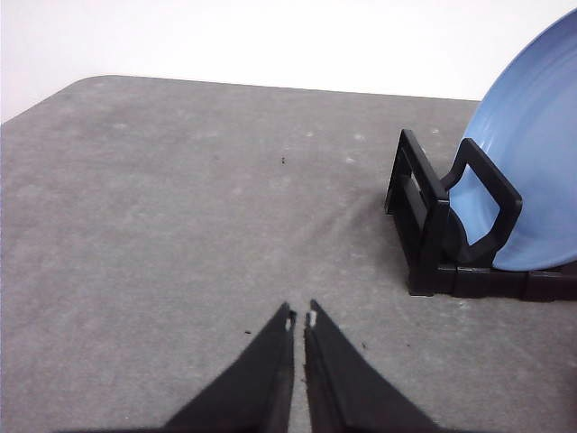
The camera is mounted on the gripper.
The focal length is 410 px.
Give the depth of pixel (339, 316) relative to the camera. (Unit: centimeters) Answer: It's about 27.6 centimeters away.
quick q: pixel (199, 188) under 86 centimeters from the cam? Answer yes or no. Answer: Yes.
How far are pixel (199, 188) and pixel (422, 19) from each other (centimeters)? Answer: Around 47.2 centimeters, point to point.
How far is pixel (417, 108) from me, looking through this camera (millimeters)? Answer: Roughly 661 millimeters.
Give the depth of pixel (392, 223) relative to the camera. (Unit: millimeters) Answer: That's 377 millimeters.
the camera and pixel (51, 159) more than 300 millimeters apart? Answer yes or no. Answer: Yes.
